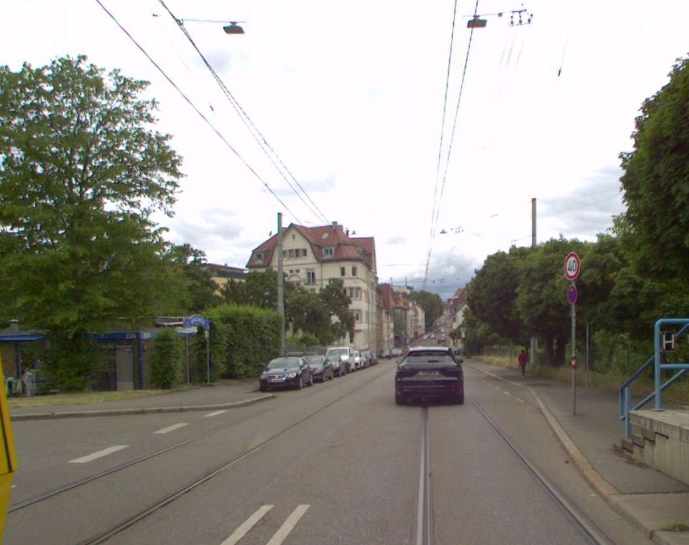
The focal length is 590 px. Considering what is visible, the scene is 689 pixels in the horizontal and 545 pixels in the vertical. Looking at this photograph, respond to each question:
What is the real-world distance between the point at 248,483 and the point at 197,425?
6390 millimetres

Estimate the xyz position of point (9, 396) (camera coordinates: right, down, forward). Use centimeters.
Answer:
(-183, 70, 348)

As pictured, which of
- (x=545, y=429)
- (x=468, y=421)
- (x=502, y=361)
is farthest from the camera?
(x=502, y=361)

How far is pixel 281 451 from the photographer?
9.34 metres

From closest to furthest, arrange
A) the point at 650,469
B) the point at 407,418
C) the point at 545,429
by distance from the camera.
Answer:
1. the point at 650,469
2. the point at 545,429
3. the point at 407,418

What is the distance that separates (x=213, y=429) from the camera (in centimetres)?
1247

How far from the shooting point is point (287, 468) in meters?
7.91

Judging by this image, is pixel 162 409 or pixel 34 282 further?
pixel 162 409

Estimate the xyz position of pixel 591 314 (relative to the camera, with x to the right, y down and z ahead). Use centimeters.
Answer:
(761, 124, 1714)

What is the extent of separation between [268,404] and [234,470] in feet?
33.0

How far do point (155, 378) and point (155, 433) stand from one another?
11.3m

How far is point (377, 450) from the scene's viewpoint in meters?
9.05

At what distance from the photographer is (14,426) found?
3564 mm

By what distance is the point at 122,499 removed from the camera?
262 inches

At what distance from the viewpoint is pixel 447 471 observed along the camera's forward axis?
734 centimetres

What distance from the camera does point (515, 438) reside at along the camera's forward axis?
993cm

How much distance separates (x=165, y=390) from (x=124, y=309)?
3.21 metres

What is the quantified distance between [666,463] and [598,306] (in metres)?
11.1

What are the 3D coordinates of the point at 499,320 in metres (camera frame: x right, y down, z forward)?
(8.55, 2.57, 31.05)

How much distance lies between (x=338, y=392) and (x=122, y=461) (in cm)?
1397

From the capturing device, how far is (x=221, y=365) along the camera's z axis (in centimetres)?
2768

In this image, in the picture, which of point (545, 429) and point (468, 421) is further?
point (468, 421)

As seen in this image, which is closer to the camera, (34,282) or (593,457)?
(593,457)
